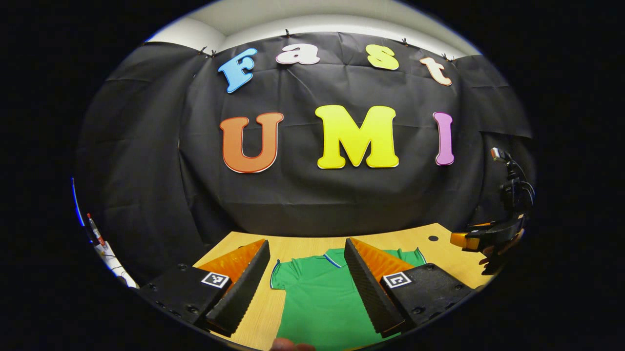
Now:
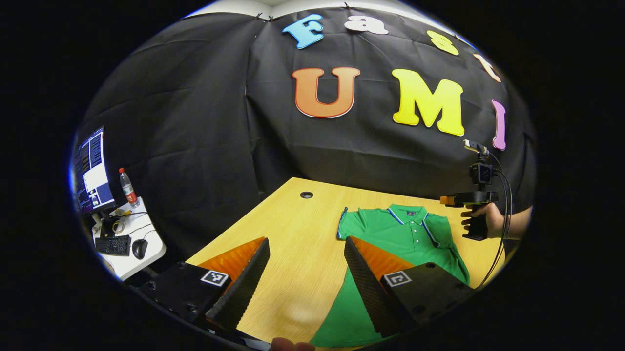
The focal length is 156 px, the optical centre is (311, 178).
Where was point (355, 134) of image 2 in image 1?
[281, 186]
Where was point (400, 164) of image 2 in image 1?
[331, 209]
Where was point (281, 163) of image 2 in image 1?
[220, 218]
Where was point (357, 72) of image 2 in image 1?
[280, 117]
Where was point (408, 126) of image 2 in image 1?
[335, 169]
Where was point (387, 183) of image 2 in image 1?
[323, 229]
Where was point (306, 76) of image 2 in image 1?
[232, 127]
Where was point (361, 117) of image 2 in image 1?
[286, 167]
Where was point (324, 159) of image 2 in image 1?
[256, 212]
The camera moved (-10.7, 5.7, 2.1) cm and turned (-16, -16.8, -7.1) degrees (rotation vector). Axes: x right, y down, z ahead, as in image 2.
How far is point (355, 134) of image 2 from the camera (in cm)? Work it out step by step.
Match in image 1: (281, 186)
Lens distortion: too large to triangulate
Estimated depth ≈ 57.7 cm
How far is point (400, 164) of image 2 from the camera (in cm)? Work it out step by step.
Match in image 1: (331, 209)
Lens distortion: too large to triangulate
Estimated depth ≈ 54.6 cm
